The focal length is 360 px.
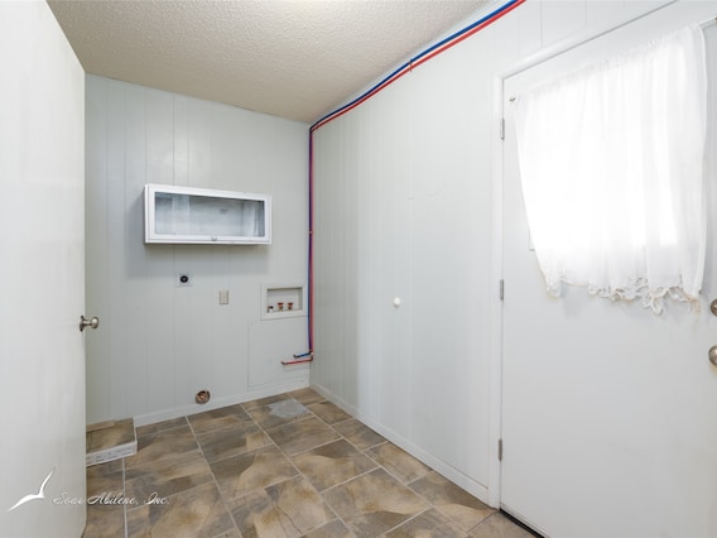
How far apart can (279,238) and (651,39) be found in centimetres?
278

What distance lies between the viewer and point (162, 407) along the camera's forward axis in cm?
284

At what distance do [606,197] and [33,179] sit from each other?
6.28 feet

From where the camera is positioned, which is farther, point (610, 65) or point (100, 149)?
point (100, 149)

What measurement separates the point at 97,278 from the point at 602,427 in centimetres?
312

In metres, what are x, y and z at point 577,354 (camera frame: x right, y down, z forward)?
(0.90, 0.35, 1.46)

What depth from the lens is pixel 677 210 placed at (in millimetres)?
1159

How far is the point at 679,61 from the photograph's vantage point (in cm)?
115

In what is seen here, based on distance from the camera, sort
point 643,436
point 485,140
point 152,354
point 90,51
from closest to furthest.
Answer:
point 643,436 < point 485,140 < point 90,51 < point 152,354

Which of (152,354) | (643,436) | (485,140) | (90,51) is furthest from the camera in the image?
(152,354)

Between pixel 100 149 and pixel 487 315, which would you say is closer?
pixel 487 315

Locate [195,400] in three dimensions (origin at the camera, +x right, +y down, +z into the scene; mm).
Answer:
(-1332, 1077, 2961)

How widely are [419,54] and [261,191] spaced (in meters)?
1.72

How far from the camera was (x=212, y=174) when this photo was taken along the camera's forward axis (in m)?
3.00

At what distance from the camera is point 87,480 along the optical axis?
2.08 m

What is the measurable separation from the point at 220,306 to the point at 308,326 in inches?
33.3

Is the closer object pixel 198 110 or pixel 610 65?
pixel 610 65

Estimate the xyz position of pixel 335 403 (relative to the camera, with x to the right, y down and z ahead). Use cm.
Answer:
(-20, 116, 310)

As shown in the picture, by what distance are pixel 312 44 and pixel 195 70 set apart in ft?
2.93

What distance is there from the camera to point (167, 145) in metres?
2.82

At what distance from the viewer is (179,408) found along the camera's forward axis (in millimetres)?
2902

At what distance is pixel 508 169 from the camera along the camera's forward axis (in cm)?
172

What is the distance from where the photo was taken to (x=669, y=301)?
3.98 ft
